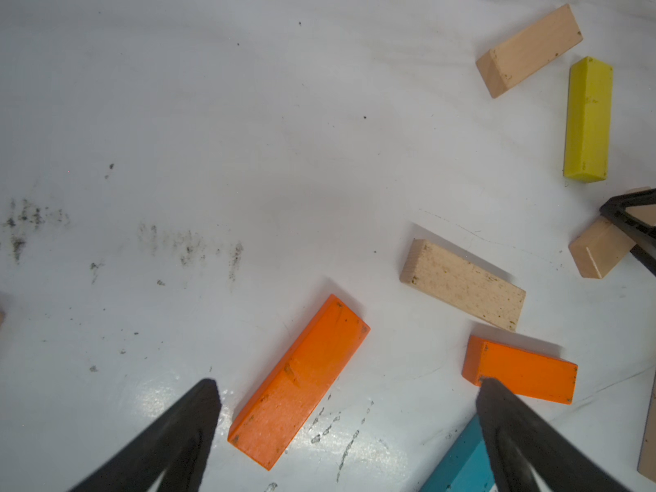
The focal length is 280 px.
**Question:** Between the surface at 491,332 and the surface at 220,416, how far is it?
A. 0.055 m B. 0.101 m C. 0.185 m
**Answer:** C.

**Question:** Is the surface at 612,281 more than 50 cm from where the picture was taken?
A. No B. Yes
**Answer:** A.

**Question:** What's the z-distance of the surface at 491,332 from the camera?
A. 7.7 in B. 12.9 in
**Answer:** A.

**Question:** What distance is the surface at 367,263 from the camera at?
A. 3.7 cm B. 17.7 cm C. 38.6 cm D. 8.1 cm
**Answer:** B.

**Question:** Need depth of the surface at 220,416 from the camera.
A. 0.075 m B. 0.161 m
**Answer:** B.

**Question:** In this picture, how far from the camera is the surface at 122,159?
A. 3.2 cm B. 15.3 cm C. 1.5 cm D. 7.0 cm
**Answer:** B.

